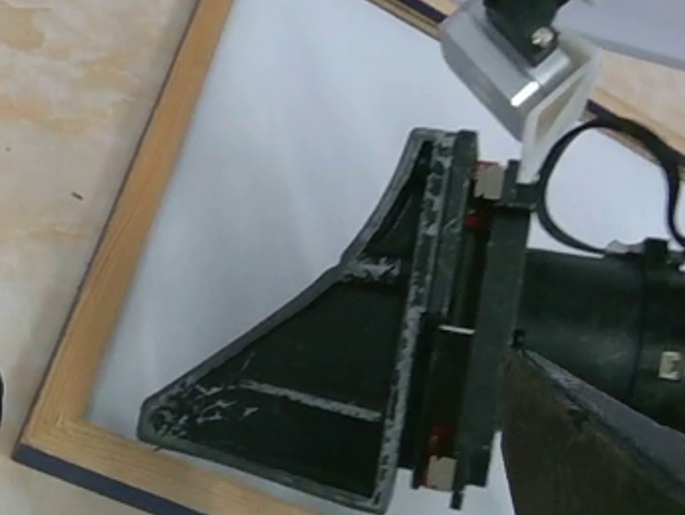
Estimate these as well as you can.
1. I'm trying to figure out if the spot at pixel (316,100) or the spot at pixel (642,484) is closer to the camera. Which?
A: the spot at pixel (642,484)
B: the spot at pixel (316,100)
A
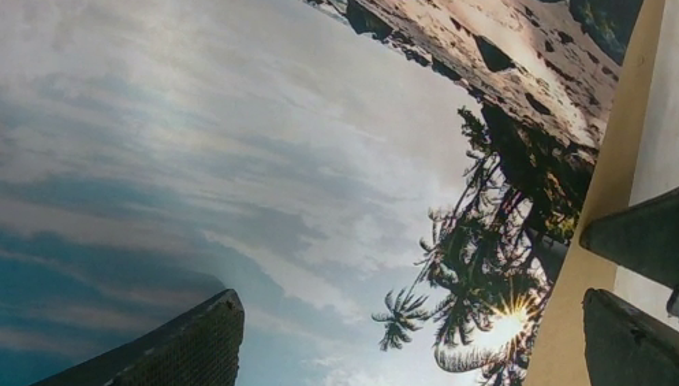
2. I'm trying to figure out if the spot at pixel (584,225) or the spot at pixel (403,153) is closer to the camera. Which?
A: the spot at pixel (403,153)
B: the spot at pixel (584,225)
A
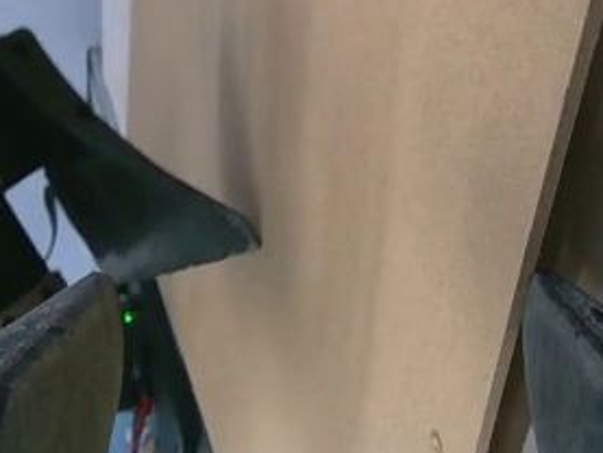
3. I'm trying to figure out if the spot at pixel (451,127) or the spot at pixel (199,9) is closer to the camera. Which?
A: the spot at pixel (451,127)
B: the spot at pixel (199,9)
A
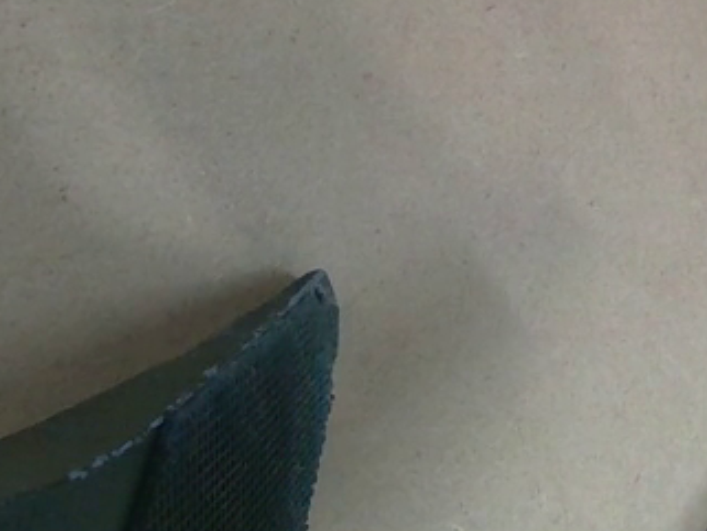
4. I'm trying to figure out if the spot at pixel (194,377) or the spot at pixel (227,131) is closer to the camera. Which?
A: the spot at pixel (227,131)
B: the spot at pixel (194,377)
B
